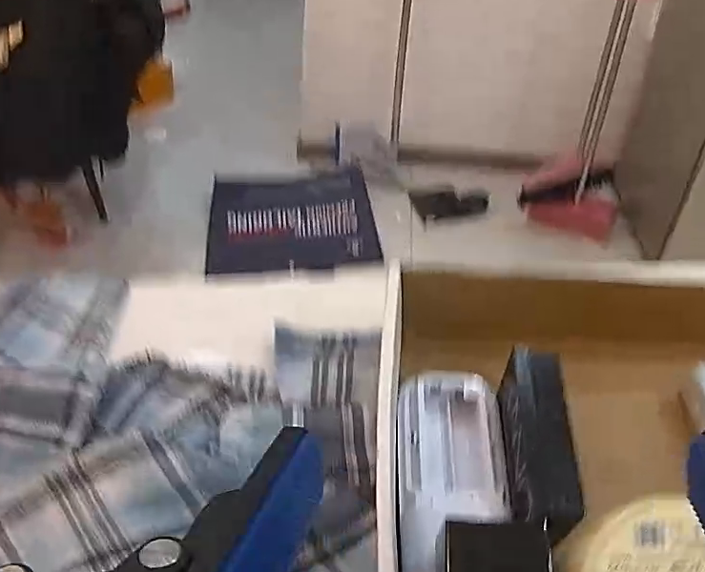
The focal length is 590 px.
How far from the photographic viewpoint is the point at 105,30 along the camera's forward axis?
1058 mm

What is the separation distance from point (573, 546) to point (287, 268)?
4.120 ft

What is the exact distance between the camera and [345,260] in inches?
55.12

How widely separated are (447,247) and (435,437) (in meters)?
1.255

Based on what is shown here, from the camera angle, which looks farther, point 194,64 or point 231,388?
point 194,64

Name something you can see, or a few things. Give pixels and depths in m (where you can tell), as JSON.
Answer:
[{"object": "black coat", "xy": [11, 46]}, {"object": "long white case", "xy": [455, 494], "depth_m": 0.190}, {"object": "blue plaid cloth", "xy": [59, 446], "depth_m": 0.202}, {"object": "dustpan", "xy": [565, 198], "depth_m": 1.472}, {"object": "open cardboard box", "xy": [641, 303], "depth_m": 0.236}]

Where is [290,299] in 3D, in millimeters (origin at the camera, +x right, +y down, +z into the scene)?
(-31, 7, 290)

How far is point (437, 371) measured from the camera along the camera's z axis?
0.242m

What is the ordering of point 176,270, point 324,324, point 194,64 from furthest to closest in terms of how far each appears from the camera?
point 194,64, point 176,270, point 324,324

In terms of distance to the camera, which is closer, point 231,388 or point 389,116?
point 231,388

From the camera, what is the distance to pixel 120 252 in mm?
1425

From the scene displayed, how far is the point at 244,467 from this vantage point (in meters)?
0.203

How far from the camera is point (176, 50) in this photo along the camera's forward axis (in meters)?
2.387

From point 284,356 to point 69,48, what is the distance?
107.6cm

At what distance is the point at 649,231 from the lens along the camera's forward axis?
1358 millimetres

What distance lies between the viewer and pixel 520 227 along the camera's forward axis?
149.7 cm

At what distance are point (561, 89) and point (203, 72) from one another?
1405 millimetres

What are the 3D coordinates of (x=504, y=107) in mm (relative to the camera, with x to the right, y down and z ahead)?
(407, -501, 1542)
